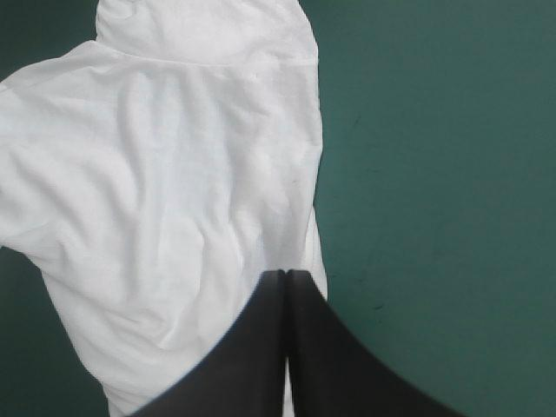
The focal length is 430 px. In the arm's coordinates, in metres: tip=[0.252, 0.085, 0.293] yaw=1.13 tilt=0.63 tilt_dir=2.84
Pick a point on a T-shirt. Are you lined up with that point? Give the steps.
T-shirt: at (166, 192)
Going straight down, the gripper lands at: (303, 303)
Gap right in the picture ≈ -0.110 m
Gap up in the picture ≈ 0.084 m
Picture right, in the arm's axes = (cos(yaw), sin(yaw)) = (cos(1.13), sin(1.13)) = (0.427, 0.904)
Picture up, in the arm's axes = (-sin(yaw), cos(yaw)) = (-0.904, 0.427)
Move = gap right * picture right + gap up * picture up = -0.110 * (0.427, 0.904) + 0.084 * (-0.904, 0.427) = (-0.123, -0.064) m
Goal = tip + move = (0.252, 0.085) + (-0.123, -0.064) = (0.129, 0.021) m
Length of the move = sqrt((-0.123)^2 + (-0.064)^2) = 0.139 m
Lined up (within 0.02 m)? 0.139 >= 0.02, so no
